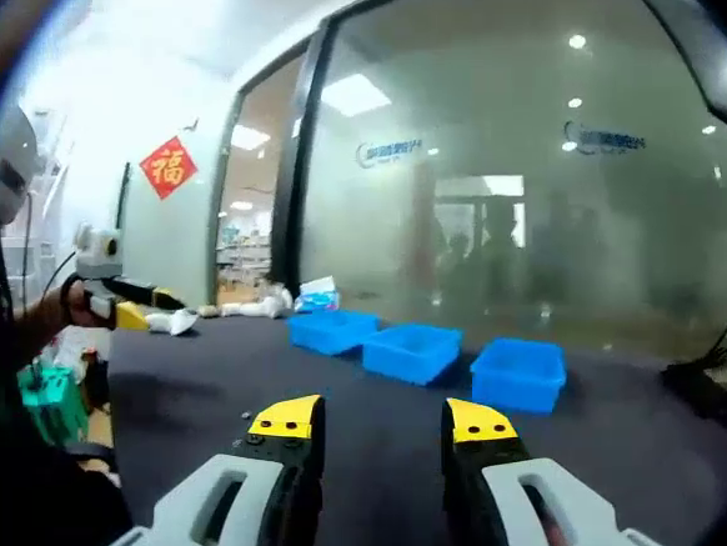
### Estimate depth: the spot at pixel (357, 286). Answer in mm.
Around 843 millimetres

### From where this photo was taken, how far away is the spot at pixel (495, 397) in mm?
Around 268 millimetres

### Is the spot at pixel (606, 196) in front of the spot at pixel (329, 295), as seen from the camera?
Yes

### i need the depth for the spot at pixel (178, 359)
Answer in mm.
Around 342 millimetres

### What's the camera's distance to the spot at pixel (262, 114) in mm?
Around 1408 millimetres

### Checking: how far is the spot at pixel (530, 474) from my camera right now in mm?
Around 46 millimetres

### What's the straight distance from the spot at pixel (178, 359) over to the spot at pixel (495, 397) in mm?
Around 476 millimetres

